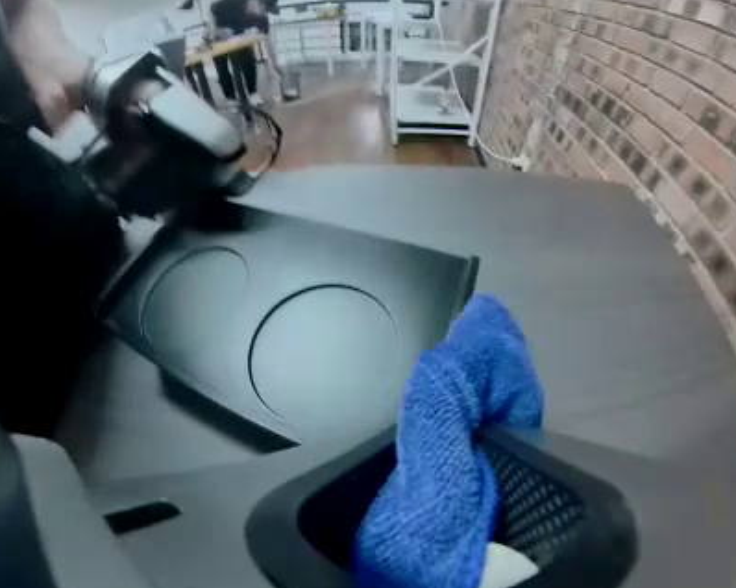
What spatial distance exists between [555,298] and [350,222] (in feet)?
0.759

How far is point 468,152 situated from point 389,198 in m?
1.812

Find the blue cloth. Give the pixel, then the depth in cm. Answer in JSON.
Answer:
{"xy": [468, 372], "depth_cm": 9.4}

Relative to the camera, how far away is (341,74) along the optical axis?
2.954 metres

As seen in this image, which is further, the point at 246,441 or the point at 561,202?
the point at 561,202

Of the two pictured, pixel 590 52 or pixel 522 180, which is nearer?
pixel 522 180

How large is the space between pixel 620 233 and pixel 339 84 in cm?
343.3

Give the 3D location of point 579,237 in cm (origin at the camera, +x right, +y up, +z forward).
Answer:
(25.3, 6.9, 27.0)

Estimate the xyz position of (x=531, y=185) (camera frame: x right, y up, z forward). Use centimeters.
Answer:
(22.5, 15.5, 33.1)

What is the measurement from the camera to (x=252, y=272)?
18.9 cm

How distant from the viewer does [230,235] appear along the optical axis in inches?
8.00

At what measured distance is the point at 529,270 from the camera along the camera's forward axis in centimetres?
25.0

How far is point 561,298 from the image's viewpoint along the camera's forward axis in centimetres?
22.8

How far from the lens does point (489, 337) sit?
0.338 ft

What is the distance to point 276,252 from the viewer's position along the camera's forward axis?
19.2 centimetres

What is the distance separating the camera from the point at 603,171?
51.7 cm

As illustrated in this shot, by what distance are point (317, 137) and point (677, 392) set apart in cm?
238.2

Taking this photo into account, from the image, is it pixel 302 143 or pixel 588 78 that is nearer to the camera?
pixel 588 78
